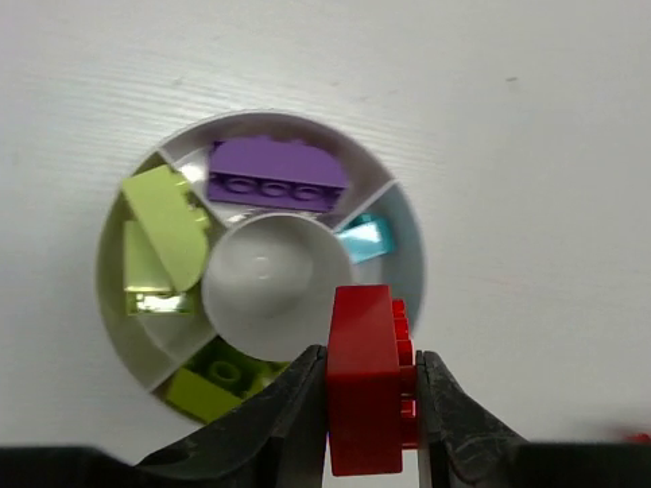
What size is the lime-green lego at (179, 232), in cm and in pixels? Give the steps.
Actual size ≈ 4.4 cm
Endpoints: (147, 171), (201, 274)
Apparent size = √((201 - 147)² + (274 - 171)²) = 116 px
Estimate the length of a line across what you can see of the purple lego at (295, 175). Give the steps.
Actual size ≈ 6.2 cm
Endpoints: (210, 167), (348, 180)
Apparent size = √((348 - 210)² + (180 - 167)²) = 139 px
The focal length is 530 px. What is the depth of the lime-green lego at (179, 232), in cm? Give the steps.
Distance from the camera = focal length · actual size / apparent size = 530 · 4.4 / 116 = 20.1 cm
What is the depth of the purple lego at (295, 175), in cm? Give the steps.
Distance from the camera = focal length · actual size / apparent size = 530 · 6.2 / 139 = 23.6 cm
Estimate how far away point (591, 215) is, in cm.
40.5
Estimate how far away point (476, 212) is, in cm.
37.2
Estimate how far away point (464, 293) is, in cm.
37.9
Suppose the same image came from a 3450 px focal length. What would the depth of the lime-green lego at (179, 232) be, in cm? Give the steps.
Distance from the camera = focal length · actual size / apparent size = 3450 · 4.4 / 116 = 130.9 cm
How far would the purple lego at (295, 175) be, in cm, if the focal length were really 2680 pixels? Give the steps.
Distance from the camera = focal length · actual size / apparent size = 2680 · 6.2 / 139 = 119.5 cm
